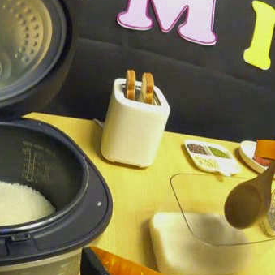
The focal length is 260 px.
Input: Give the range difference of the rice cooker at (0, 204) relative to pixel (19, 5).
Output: 6.4 centimeters
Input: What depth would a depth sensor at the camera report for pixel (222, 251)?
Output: 38.0 centimeters
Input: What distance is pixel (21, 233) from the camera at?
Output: 18.5 centimeters
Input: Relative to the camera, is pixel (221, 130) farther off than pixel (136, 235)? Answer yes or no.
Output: Yes
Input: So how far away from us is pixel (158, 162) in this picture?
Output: 66.6 centimeters
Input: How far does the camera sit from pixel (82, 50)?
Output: 74.1 centimeters
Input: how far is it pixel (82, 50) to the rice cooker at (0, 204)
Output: 59.3 centimeters
